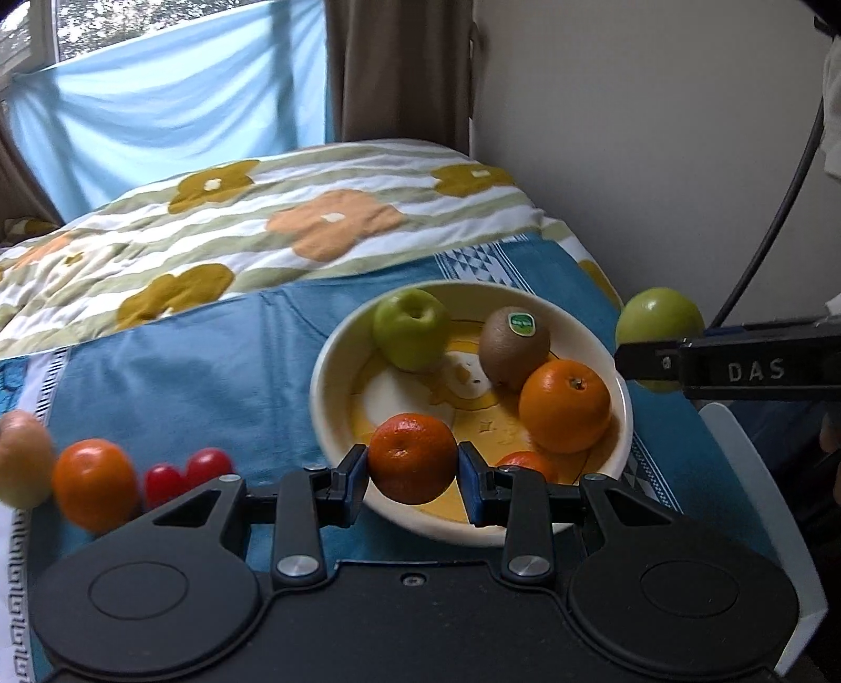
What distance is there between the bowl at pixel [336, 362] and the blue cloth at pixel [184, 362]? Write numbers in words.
Fourteen centimetres
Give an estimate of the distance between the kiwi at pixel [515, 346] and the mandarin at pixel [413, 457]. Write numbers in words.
Fourteen centimetres
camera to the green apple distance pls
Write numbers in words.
Twenty-five centimetres
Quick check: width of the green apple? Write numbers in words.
Five centimetres
